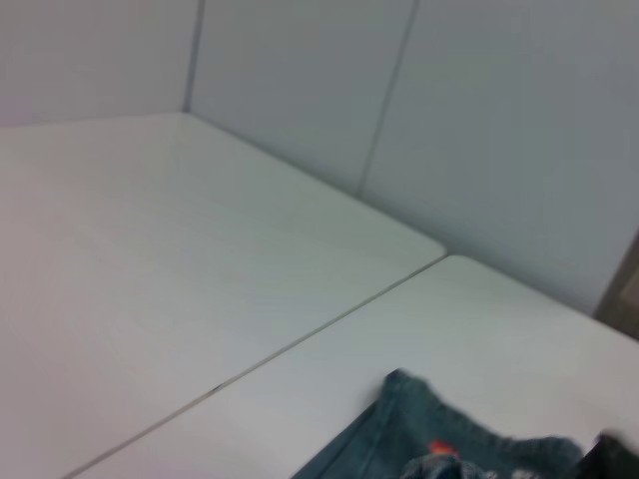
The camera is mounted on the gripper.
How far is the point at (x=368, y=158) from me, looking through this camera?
about 0.966 m
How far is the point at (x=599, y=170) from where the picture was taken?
about 0.776 m
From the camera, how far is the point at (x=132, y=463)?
about 0.429 m
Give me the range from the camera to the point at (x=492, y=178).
about 0.859 m
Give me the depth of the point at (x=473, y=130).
about 0.857 m
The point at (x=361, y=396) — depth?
about 0.543 m
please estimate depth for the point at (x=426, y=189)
about 0.922 m
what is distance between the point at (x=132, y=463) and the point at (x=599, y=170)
about 0.648 m
